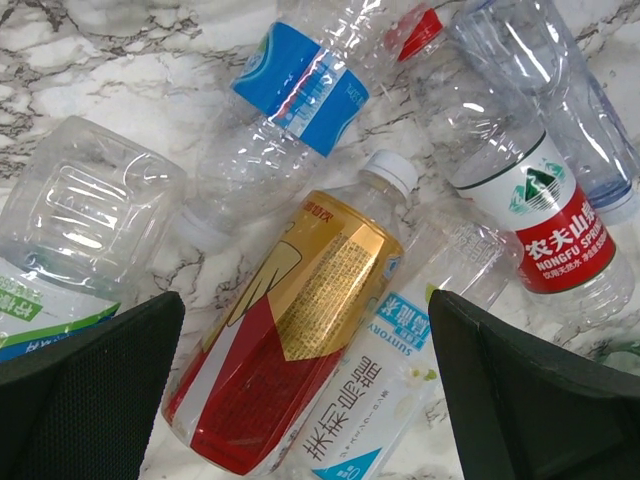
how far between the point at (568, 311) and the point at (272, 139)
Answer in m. roughly 0.220 metres
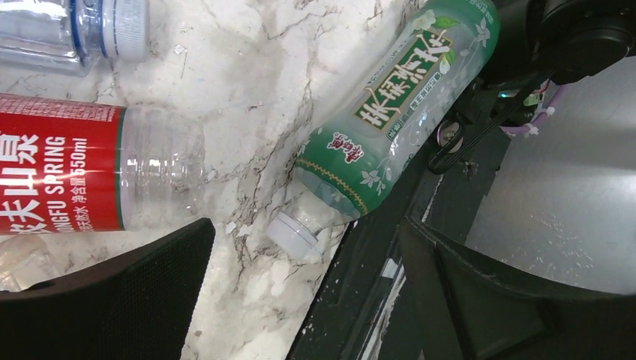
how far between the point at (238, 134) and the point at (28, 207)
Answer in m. roughly 0.118 metres
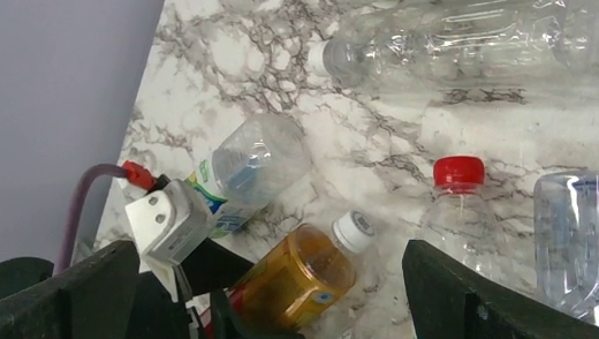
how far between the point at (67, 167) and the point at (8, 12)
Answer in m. roughly 0.229 metres
